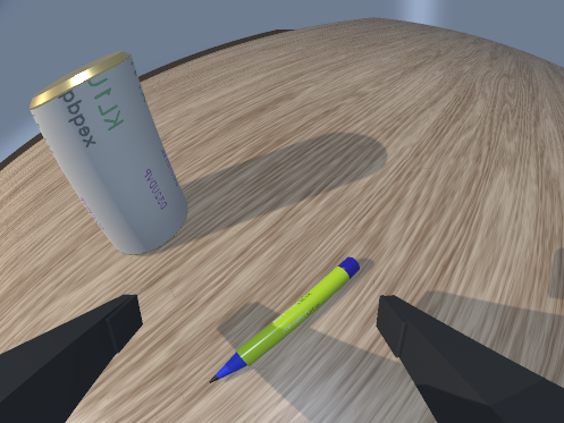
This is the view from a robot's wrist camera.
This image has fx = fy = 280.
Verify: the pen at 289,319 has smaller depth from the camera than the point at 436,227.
Yes
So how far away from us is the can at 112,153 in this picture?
122 mm or so.
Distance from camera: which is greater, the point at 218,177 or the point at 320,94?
It would be the point at 320,94.
